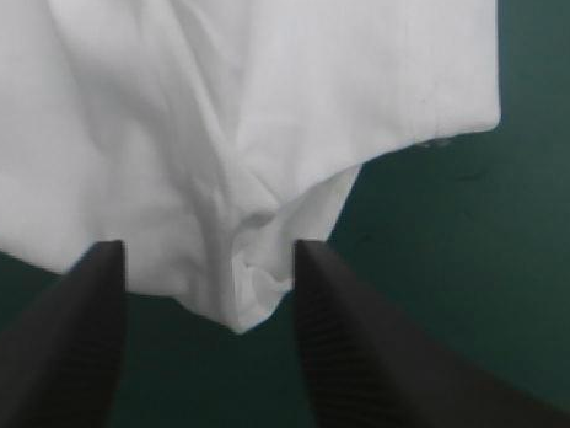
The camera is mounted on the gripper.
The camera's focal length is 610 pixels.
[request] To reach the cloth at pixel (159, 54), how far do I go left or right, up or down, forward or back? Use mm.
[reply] Left by 12 millimeters; up by 33 millimeters; forward by 59 millimeters
